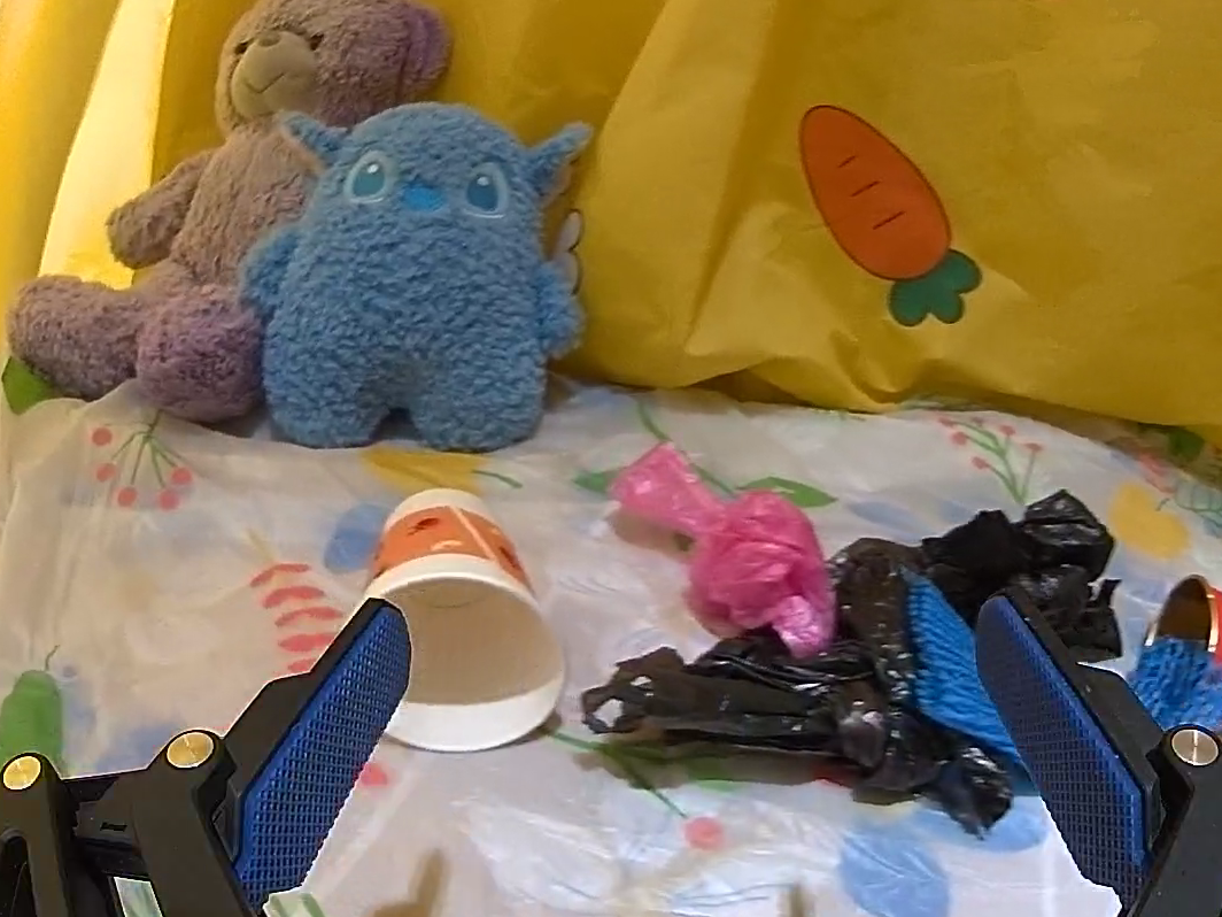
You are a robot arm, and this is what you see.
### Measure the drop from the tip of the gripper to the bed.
112 millimetres

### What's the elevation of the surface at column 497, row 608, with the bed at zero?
53 millimetres

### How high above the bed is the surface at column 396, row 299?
81 millimetres

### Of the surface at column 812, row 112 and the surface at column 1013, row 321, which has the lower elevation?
the surface at column 1013, row 321

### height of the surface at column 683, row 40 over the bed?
226 millimetres

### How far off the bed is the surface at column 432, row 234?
113 millimetres

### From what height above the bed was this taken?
200 millimetres

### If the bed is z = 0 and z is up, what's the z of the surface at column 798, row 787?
0 millimetres

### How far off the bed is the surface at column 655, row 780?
0 millimetres

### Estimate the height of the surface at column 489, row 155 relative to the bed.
151 millimetres

